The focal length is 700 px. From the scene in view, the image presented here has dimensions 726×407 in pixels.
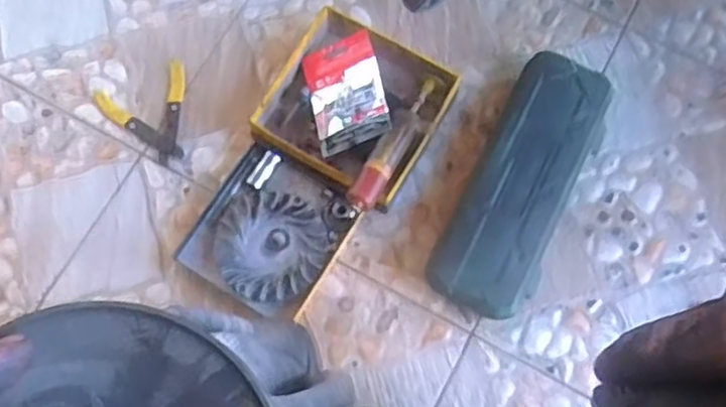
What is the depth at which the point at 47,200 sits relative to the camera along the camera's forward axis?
765 mm

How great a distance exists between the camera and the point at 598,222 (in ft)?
2.487

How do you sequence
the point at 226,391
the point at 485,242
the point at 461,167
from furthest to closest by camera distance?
the point at 461,167 → the point at 485,242 → the point at 226,391

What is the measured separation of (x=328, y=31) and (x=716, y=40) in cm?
46.2

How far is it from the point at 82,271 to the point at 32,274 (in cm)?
5.3

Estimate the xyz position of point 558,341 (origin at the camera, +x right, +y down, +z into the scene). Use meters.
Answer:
(0.202, 0.142, 0.727)

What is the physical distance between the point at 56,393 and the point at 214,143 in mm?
546

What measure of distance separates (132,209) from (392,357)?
0.321 metres

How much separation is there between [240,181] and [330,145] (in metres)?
0.103

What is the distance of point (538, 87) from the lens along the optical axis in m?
0.725

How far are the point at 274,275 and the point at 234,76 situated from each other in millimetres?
243

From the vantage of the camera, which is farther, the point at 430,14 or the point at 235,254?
the point at 430,14

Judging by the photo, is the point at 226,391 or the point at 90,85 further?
the point at 90,85

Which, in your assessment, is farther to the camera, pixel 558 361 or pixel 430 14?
pixel 430 14

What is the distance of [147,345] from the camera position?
0.840 ft

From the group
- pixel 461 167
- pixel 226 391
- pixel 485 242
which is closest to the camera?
pixel 226 391

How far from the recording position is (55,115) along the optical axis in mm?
788

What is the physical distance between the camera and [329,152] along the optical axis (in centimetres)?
74.4

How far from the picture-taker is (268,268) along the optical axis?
2.373 ft

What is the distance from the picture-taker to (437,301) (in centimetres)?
73.4

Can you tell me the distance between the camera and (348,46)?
0.761m

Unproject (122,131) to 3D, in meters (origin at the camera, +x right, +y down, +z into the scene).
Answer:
(-0.268, -0.080, 0.782)

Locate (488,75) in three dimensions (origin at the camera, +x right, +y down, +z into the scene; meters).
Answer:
(0.143, -0.147, 0.803)
